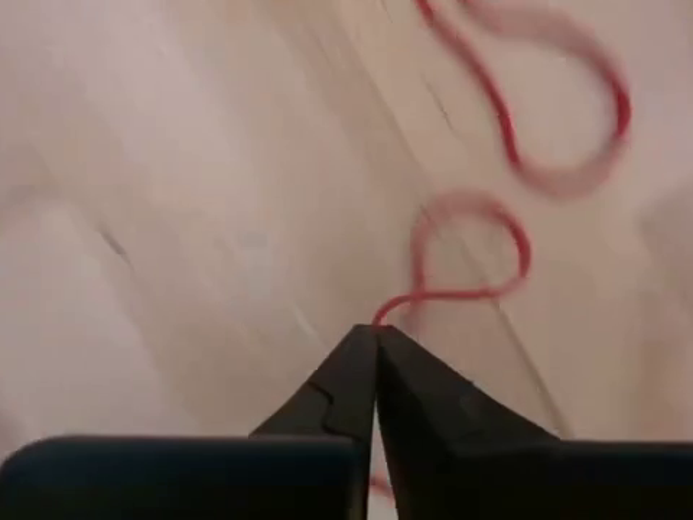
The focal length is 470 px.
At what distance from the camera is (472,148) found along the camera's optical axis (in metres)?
0.133

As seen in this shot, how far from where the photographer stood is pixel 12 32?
12.9 centimetres

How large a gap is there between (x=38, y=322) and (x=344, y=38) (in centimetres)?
11.6

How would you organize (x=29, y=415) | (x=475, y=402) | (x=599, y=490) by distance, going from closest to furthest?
(x=599, y=490) < (x=475, y=402) < (x=29, y=415)

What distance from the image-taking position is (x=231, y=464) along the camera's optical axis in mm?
34

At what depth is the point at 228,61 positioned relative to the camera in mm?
132

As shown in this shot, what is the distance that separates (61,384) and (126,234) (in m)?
0.044

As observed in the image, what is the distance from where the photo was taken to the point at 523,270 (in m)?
0.132

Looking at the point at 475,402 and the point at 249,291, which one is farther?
the point at 249,291

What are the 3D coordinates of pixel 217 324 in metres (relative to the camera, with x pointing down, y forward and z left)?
(0.018, 0.127, 0.035)

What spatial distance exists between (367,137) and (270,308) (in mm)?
55

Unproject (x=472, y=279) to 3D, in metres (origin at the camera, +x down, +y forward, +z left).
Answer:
(0.005, 0.131, -0.035)

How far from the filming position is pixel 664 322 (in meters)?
0.133

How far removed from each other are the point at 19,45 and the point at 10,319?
77 millimetres

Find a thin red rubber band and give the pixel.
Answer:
(514, 156)

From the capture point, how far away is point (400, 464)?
81 mm

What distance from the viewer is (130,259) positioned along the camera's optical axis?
127 mm

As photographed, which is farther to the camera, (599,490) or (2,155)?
(2,155)
